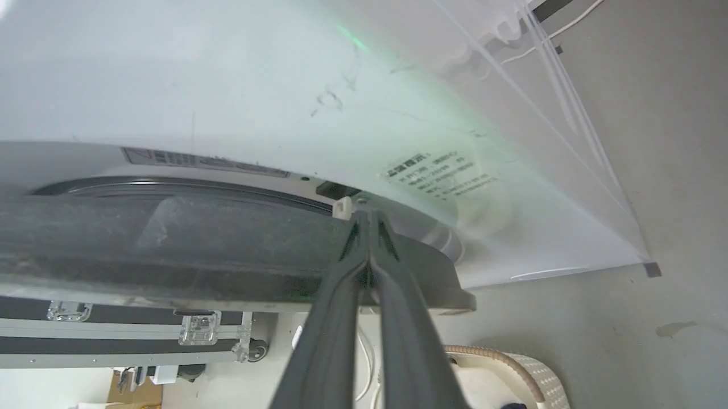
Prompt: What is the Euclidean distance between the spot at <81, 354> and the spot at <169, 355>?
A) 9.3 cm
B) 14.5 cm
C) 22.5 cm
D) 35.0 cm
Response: C

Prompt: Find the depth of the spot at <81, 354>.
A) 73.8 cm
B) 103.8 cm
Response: A

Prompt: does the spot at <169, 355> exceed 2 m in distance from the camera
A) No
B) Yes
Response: A

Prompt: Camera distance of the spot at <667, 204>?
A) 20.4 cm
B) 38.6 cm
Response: B

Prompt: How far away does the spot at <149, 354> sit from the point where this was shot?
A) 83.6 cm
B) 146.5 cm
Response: A

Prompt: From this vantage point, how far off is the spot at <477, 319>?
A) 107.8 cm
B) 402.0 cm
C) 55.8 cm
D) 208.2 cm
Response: C

